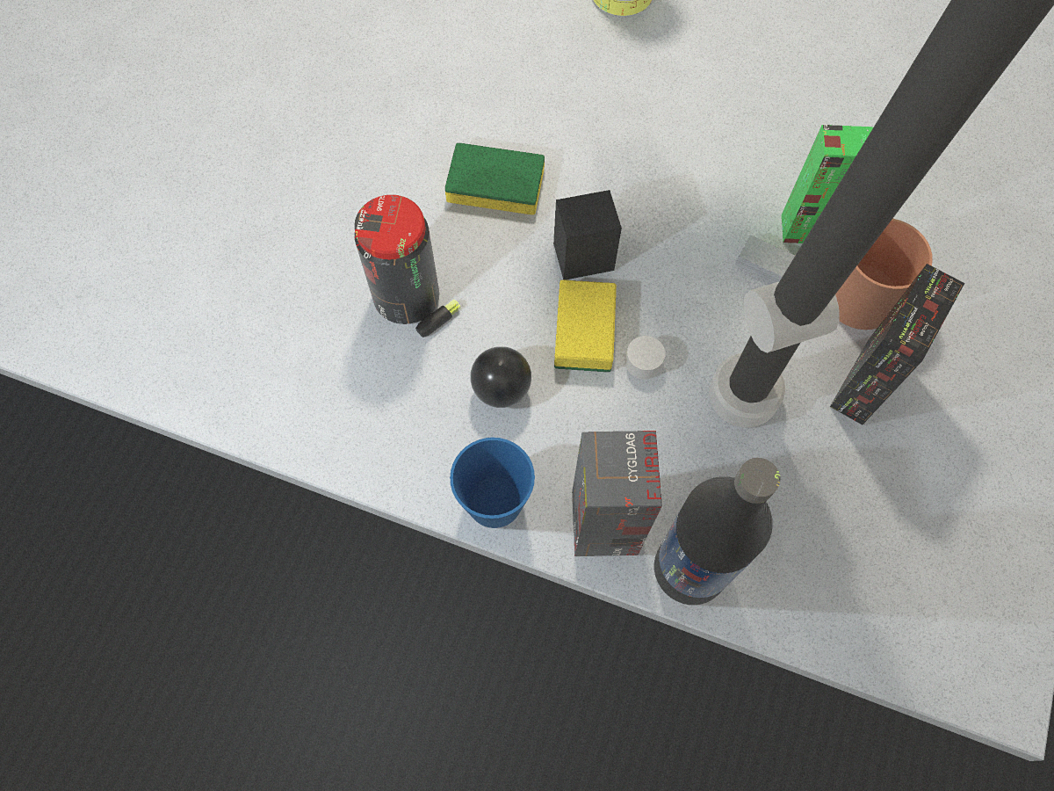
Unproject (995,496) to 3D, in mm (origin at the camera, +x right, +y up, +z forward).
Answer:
(500, -107, 979)

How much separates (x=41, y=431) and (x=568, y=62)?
45.30 inches

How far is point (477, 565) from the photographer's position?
1.566m

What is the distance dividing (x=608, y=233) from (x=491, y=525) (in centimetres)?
34.2

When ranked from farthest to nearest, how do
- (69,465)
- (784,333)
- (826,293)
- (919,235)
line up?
1. (69,465)
2. (919,235)
3. (784,333)
4. (826,293)

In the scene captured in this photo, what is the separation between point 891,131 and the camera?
1.883ft

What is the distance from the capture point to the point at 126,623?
152.6 centimetres

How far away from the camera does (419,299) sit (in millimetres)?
1011

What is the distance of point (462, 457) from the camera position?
35.93 inches

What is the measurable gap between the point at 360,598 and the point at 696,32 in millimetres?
1020

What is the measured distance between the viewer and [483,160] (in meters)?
1.115

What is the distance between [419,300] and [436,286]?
3.6 centimetres

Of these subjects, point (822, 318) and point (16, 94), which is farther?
point (16, 94)

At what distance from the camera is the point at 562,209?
3.319ft

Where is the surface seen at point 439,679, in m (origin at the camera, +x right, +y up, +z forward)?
(-0.142, -0.462, 1.492)

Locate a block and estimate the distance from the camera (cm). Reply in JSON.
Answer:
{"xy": [764, 259], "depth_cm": 107.1}

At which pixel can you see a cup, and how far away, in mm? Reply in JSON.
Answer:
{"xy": [492, 481], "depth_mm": 979}

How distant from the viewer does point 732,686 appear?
1490 mm

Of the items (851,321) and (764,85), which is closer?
(851,321)
